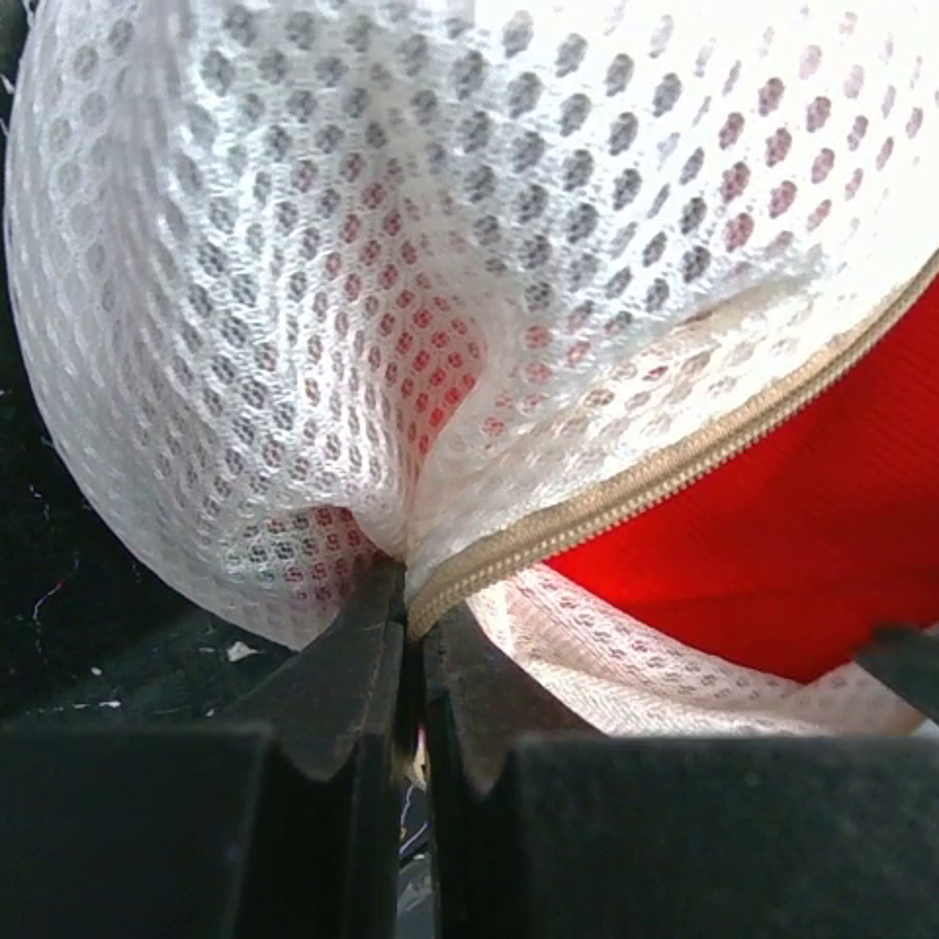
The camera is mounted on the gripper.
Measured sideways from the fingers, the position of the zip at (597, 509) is 0.9 inches right.
